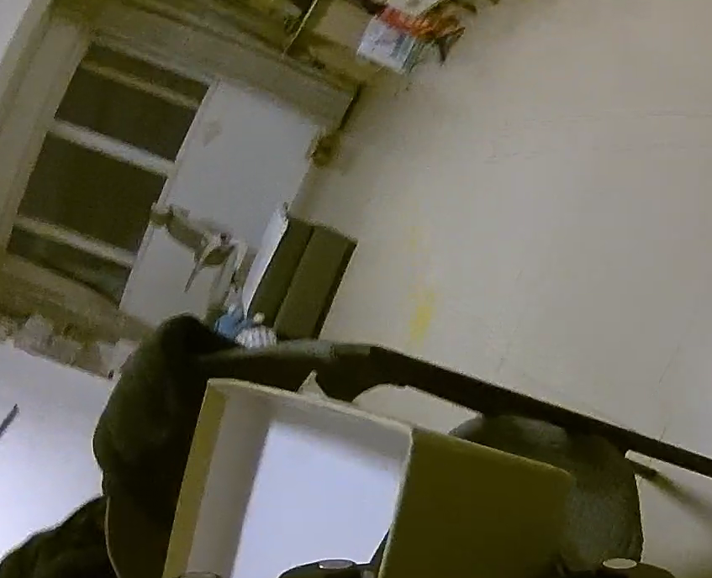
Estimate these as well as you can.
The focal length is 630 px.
1. In terms of distance from the camera, does the spot at pixel (641, 39) exceed the lid near (462, 566)?
Yes
2. I need to know if the spot at pixel (408, 34) is closer than 20 ft to the camera.
Yes
3. Seen from the camera, which is farther off, the spot at pixel (124, 97) or the spot at pixel (506, 216)? Tell me briefly.
The spot at pixel (124, 97) is further away.
4. Find the depth of the spot at pixel (528, 47). (in feet) Tell me briefly.
The depth is 7.4 ft.
5. How distant is the lid near (462, 566) from the spot at pixel (124, 97)? (in feet) Tell me briefly.
approx 16.3 ft
6. Which is closer: the spot at pixel (119, 237), the spot at pixel (556, 571)? Tell me briefly.
The spot at pixel (556, 571) is nearer.
